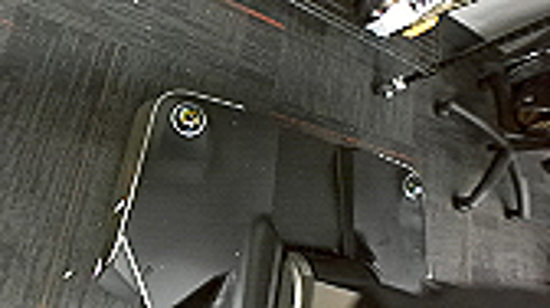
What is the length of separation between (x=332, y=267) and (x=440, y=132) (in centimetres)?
105.8

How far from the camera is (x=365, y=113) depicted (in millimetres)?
1066

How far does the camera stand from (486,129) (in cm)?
120.4

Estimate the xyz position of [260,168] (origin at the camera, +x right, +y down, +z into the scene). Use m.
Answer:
(-0.019, 0.012, 0.524)

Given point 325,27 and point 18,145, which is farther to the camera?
point 325,27

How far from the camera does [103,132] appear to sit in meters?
0.674

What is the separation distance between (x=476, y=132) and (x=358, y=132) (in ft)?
2.403

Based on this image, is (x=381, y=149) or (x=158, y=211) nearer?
(x=158, y=211)

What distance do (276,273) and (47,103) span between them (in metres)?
0.606

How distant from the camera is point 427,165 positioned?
1.181 metres

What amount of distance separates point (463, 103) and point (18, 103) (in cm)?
161.4

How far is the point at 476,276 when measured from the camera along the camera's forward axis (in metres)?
1.234

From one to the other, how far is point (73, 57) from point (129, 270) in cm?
53.4

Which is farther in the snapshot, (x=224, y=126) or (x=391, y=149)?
(x=391, y=149)

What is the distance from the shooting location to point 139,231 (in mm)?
409

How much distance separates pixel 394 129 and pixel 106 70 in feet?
3.179

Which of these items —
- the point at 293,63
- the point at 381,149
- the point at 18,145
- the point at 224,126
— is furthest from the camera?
the point at 381,149

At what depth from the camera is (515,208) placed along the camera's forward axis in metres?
1.429

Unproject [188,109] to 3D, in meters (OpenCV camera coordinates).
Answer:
(-0.133, -0.084, 0.470)

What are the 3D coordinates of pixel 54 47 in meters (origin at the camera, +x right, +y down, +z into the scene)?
(-0.484, -0.256, 0.649)

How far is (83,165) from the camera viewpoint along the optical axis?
650mm

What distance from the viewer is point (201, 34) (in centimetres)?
81.2

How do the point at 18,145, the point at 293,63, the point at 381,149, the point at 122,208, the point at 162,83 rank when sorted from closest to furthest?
the point at 122,208 < the point at 18,145 < the point at 162,83 < the point at 293,63 < the point at 381,149
